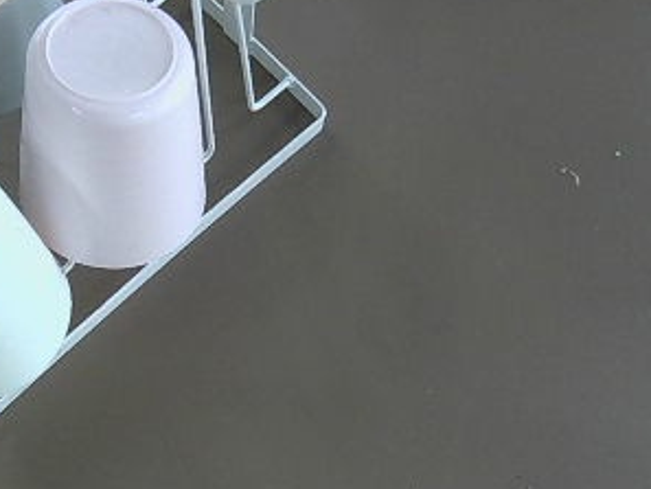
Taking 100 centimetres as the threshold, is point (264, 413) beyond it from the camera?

no

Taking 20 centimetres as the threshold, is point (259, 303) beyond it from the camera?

yes

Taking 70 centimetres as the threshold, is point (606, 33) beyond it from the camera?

no

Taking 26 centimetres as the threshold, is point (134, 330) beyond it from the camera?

yes

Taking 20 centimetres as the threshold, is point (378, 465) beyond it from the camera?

yes

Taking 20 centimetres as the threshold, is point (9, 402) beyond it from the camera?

yes

